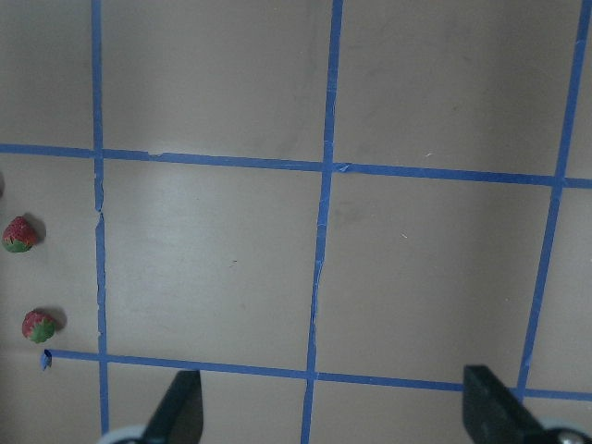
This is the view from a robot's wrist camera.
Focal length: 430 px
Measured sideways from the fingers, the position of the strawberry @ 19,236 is 31.1 cm left.
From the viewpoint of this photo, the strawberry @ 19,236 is 45.6 cm away.
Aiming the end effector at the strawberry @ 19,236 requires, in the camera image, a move up.
